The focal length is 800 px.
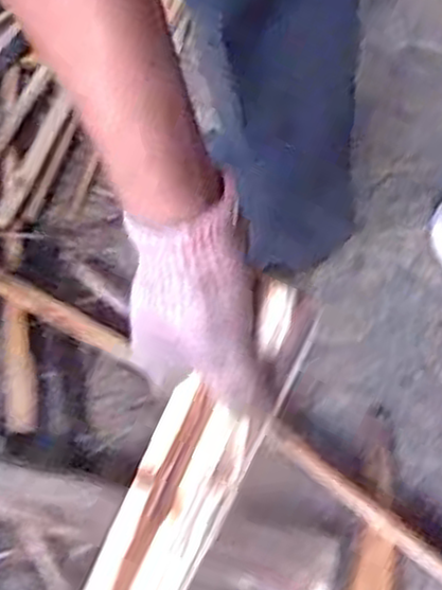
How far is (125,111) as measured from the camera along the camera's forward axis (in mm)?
386

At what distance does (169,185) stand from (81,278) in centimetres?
49.2

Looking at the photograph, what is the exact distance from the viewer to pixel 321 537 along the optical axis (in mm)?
700

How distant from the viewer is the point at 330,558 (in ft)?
2.251

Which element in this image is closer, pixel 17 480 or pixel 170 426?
pixel 170 426

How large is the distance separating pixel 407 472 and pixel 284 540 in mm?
142

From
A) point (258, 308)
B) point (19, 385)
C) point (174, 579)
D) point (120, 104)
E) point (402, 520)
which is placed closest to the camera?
point (120, 104)

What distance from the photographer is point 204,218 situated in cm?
41.8

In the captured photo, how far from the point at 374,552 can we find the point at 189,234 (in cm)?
42.1

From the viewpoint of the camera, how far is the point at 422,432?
76.9 cm

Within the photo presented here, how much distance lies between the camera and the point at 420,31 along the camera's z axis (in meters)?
1.036

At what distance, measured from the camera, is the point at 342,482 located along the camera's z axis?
74.5cm

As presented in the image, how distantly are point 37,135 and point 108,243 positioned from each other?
156 millimetres

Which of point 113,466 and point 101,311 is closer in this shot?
point 113,466

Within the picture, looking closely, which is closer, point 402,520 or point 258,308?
point 258,308

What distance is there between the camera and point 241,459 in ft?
1.593

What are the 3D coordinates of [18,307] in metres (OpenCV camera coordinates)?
(-0.211, 0.015, 0.846)

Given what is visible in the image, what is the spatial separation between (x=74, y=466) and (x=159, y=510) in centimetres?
28.7

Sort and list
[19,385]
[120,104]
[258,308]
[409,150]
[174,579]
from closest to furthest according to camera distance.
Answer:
[120,104] → [258,308] → [174,579] → [19,385] → [409,150]

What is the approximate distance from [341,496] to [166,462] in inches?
11.78

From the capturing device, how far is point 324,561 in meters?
0.684

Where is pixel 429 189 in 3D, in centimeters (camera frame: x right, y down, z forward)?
(23.9, -12.0, 91.8)

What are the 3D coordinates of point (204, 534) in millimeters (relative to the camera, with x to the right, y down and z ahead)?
(-11, 153, 500)
